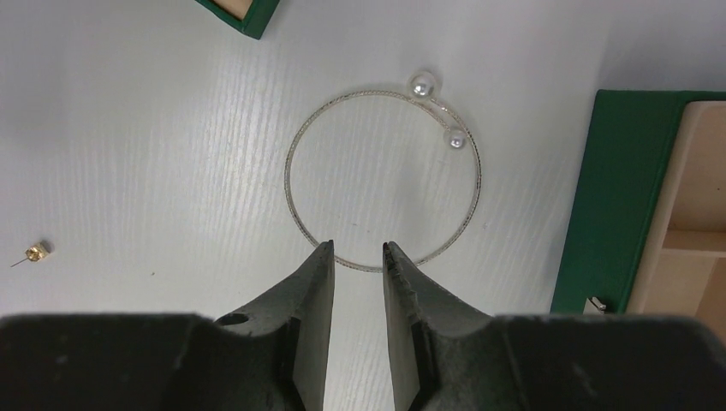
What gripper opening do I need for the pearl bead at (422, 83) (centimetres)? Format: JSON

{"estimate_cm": 1.5}

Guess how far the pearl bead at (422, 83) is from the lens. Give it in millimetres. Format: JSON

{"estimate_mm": 187}

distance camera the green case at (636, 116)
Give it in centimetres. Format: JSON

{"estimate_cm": 15.9}

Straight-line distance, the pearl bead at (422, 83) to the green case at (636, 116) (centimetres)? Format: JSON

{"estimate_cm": 9.6}

